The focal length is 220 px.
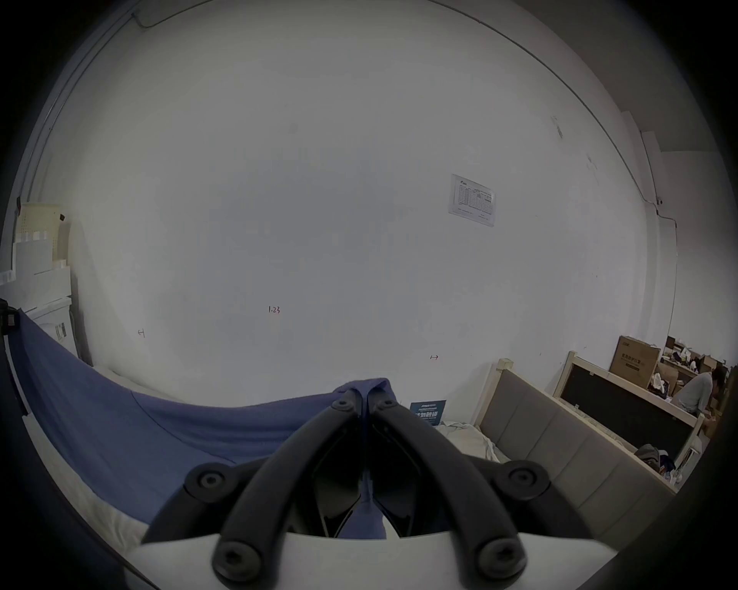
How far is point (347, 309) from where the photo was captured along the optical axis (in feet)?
2.386

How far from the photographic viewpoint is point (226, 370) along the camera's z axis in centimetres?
67.8

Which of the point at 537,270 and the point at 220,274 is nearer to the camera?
the point at 220,274

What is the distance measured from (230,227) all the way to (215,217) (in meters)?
0.073

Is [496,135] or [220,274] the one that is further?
[496,135]

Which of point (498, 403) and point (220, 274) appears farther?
point (498, 403)

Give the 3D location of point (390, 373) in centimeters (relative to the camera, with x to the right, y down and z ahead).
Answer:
(8.0, 29.7, 80.0)

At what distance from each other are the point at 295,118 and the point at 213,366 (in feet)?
3.131

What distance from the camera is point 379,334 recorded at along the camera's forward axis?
76.4 centimetres

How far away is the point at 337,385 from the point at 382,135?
92.8cm

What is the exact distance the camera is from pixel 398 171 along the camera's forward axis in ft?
2.216

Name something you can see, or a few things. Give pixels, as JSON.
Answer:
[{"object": "grey padded headboard", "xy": [559, 451]}, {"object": "cardboard box", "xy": [635, 362]}, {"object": "person", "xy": [697, 394]}]

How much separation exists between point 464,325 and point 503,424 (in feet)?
1.515

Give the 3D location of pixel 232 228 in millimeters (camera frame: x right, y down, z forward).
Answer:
(-453, -221, 610)

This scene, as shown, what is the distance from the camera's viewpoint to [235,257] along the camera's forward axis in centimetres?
62.9

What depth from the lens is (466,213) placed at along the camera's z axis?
750 millimetres

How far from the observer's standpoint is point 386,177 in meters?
0.673

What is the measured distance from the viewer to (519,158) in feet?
2.457
